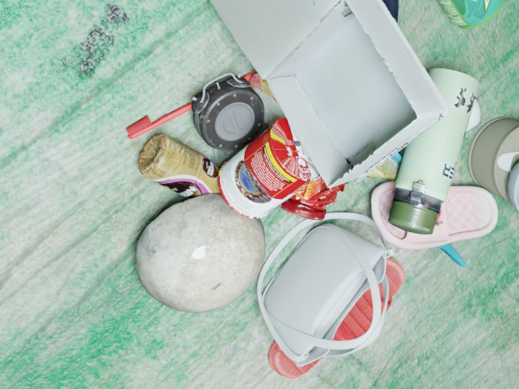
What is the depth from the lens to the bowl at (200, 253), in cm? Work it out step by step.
Edges: (135, 253), (264, 253)
Real size across the view ≈ 16.8 cm
Apparent size = 264 − 135 = 129 px
Focal length ≈ 740 px
Distance = focal length × real size ÷ apparent size = 740 × 16.8 ÷ 129 = 96.4 cm
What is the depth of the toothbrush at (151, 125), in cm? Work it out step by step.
Edges: (128, 134), (254, 70)
Real size across the view ≈ 18.3 cm
Apparent size = √((254 − 128)² + (134 − 70)²) = 141 px
Distance = focal length × real size ÷ apparent size = 740 × 18.3 ÷ 141 = 96.0 cm
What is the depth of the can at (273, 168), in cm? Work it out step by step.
Edges: (227, 204), (300, 145)
Real size across the view ≈ 11.8 cm
Apparent size = √((300 − 227)² + (204 − 145)²) = 94 px
Distance = focal length × real size ÷ apparent size = 740 × 11.8 ÷ 94 = 92.9 cm
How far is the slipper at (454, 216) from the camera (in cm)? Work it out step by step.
Edges: (371, 212), (497, 220)
Real size across the view ≈ 19.1 cm
Apparent size = √((497 − 371)² + (220 − 212)²) = 126 px
Distance = focal length × real size ÷ apparent size = 740 × 19.1 ÷ 126 = 112.2 cm
